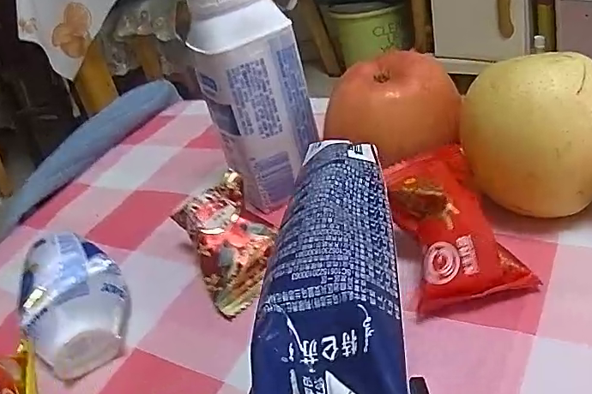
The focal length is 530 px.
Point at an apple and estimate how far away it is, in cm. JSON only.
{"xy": [396, 103], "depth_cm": 24.5}
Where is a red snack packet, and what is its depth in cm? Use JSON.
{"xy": [435, 203], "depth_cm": 21.2}
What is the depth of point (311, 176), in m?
0.159
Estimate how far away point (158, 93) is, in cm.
46.6
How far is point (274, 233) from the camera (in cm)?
24.5
